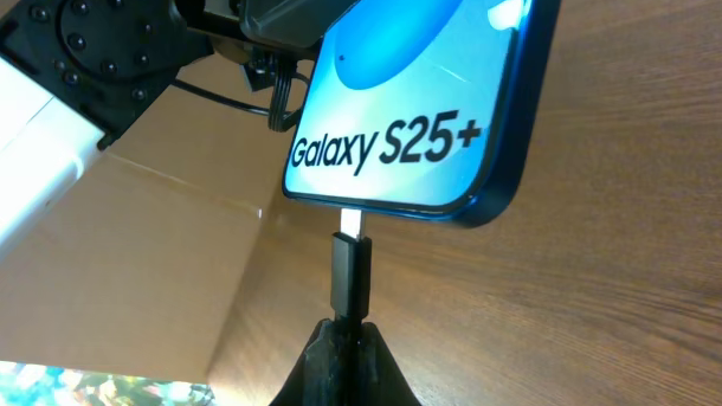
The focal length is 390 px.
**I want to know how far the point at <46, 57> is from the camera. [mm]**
154 mm

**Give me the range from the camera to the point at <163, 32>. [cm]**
16.6 cm

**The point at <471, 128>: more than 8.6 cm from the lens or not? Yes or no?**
no

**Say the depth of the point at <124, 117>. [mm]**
173 mm

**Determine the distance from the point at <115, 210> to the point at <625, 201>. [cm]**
80.2 cm

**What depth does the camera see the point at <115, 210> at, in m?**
0.726 m

